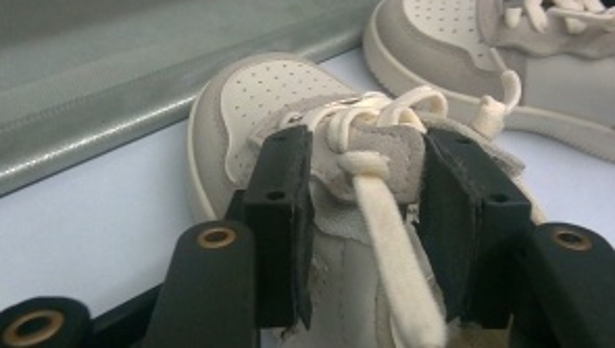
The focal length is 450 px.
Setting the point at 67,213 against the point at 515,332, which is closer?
the point at 515,332

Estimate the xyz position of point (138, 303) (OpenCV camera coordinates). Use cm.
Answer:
(-2.6, 2.0, 7.1)

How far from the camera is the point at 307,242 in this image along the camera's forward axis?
0.09 metres

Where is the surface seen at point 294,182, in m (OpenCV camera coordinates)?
(-0.002, 0.001, 0.082)

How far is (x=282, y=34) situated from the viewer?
0.23 metres

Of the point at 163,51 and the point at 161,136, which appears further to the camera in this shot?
the point at 163,51

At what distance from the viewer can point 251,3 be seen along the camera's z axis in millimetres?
247

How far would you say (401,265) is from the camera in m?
0.08

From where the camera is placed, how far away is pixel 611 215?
0.638 ft

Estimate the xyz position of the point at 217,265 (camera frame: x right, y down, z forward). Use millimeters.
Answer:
(-13, 13, 67)

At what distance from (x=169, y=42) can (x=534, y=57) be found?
0.542ft

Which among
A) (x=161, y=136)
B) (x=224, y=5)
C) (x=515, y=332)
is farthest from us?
(x=224, y=5)

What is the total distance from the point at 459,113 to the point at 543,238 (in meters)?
0.14

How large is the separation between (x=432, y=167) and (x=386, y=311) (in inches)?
1.24

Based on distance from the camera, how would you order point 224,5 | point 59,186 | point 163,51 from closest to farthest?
point 59,186 < point 163,51 < point 224,5

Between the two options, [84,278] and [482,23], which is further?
[482,23]

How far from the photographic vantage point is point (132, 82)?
0.20m

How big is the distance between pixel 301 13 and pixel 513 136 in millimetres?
130

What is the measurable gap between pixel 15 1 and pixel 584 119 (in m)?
0.27

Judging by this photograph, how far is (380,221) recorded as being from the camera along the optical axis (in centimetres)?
8.5

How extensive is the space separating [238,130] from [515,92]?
11.9 cm

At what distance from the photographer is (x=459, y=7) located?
201 millimetres

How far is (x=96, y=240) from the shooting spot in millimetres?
154
